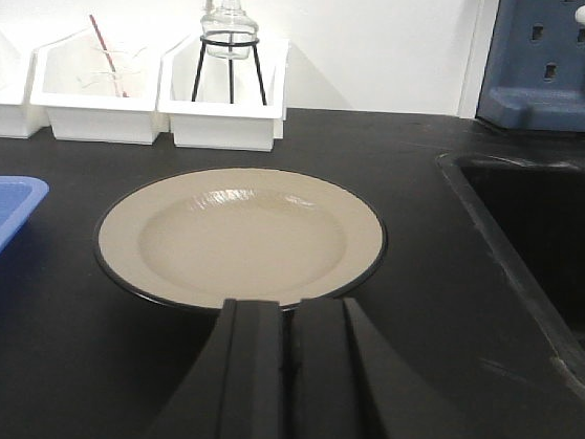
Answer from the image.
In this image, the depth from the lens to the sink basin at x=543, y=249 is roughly 70.6 cm.
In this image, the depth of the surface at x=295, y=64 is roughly 81.7 cm.
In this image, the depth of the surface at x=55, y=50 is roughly 65.8 cm.
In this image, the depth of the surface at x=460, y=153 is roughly 68.9 cm.
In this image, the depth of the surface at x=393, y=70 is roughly 81.1 cm.
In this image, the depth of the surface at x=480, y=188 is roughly 65.3 cm.
